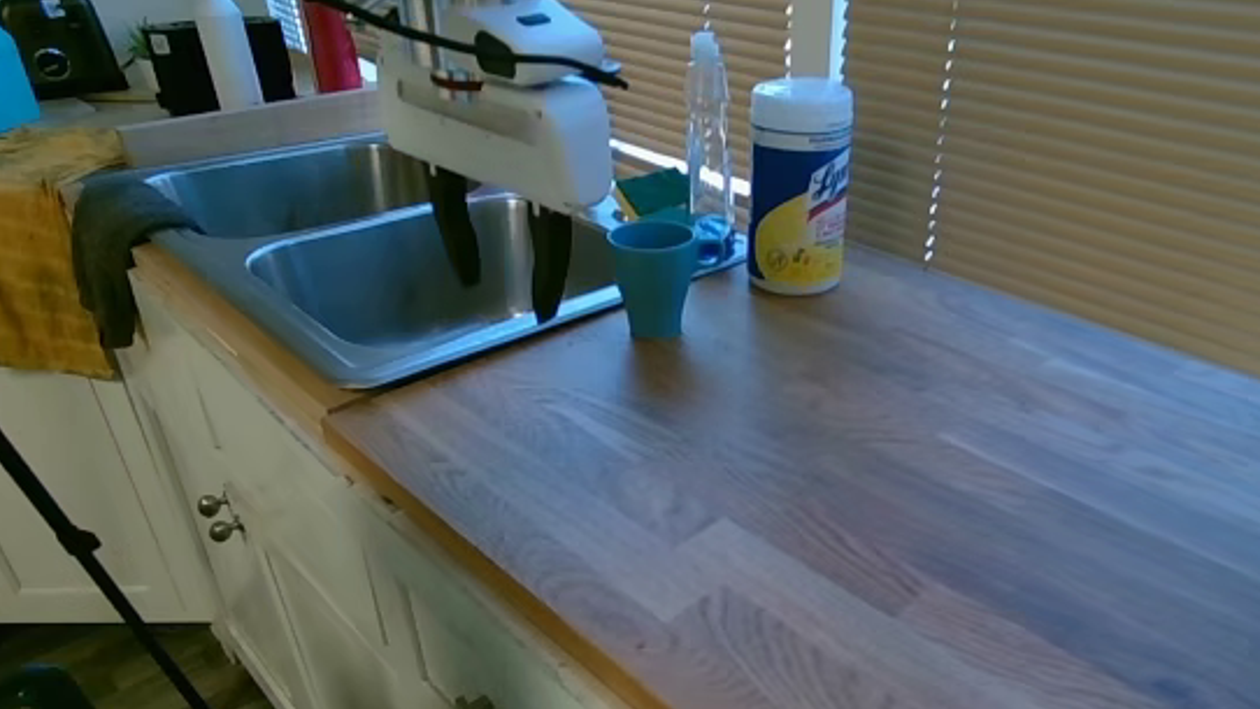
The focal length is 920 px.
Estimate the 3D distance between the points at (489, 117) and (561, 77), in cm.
7.4
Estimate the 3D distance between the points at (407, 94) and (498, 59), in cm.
13.1
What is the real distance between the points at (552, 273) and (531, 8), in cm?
16.8
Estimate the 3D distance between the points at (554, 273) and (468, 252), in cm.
9.4
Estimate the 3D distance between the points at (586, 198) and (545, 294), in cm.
9.6
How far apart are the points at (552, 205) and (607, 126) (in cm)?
6.5
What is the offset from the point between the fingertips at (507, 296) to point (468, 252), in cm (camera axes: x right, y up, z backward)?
-3.1, 3.4, -0.5
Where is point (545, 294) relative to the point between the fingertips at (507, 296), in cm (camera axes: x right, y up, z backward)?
3.6, -0.4, 4.3
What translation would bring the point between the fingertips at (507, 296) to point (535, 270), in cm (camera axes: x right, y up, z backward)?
3.2, 1.0, 5.2
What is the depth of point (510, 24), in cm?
53.4
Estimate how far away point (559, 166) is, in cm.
55.5
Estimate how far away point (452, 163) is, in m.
0.628
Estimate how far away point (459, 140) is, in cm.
61.1
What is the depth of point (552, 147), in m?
0.553
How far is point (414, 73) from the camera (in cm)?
60.9
